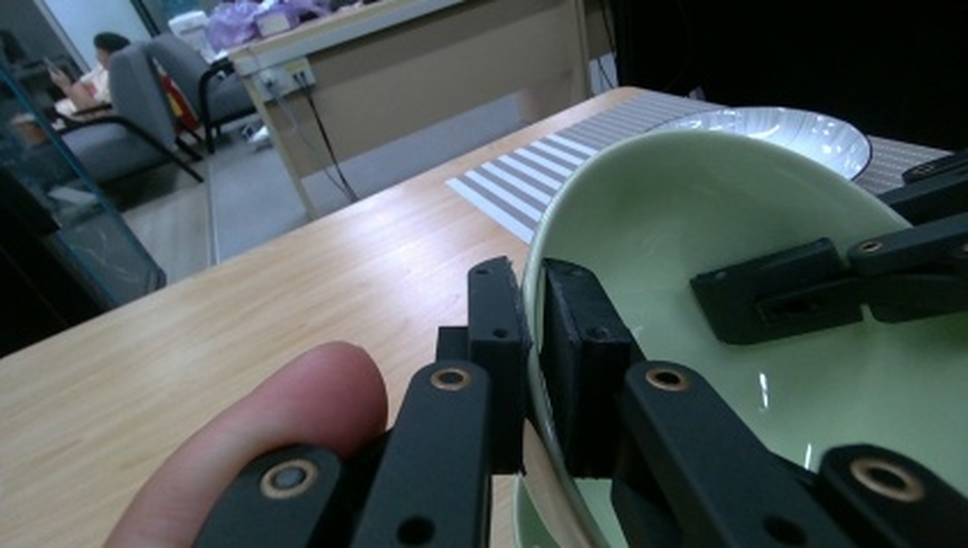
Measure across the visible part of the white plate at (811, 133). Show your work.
Actual size ~ 15.4 cm
Opposite edges: (700, 112), (871, 155)
Size in pixels = sqrt((871 - 700)**2 + (155 - 112)**2) = 176 px
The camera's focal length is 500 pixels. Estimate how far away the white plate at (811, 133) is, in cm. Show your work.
Depth = focal length * actual size / size in pixels = 500 * 15.4 / 176 = 43.8 cm
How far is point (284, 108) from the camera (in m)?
1.476
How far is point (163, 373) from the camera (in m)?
0.399
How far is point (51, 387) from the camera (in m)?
0.420
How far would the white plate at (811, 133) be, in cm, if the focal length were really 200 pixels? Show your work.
Depth = focal length * actual size / size in pixels = 200 * 15.4 / 176 = 17.5 cm
